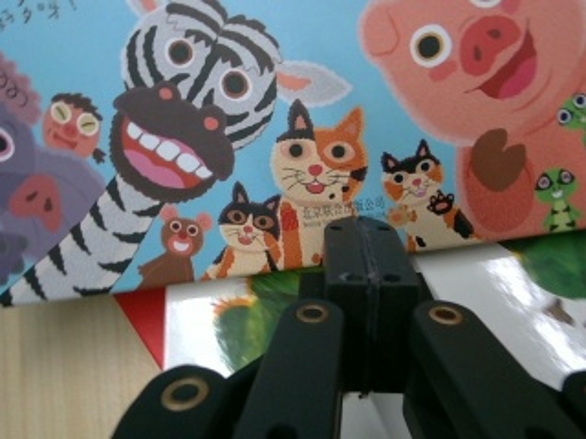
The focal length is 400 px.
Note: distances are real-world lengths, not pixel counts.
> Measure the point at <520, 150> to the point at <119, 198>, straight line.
~4.3 inches
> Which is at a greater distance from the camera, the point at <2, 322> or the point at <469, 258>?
the point at <2, 322>
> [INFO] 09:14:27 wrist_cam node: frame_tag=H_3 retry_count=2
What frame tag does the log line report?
The log line reports the frame tag H_3.
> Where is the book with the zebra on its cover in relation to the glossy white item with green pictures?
Partly on top of it
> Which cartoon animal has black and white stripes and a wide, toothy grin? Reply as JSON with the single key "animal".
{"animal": "zebra"}
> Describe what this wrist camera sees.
A black gripper reaches in from the bottom of the view, its jaws close together. In front of it is a light blue cover with cartoon animals, lying over other glossy printed items. A pale wooden surface shows at the lower left.
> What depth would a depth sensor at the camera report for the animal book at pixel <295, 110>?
~3.5 inches
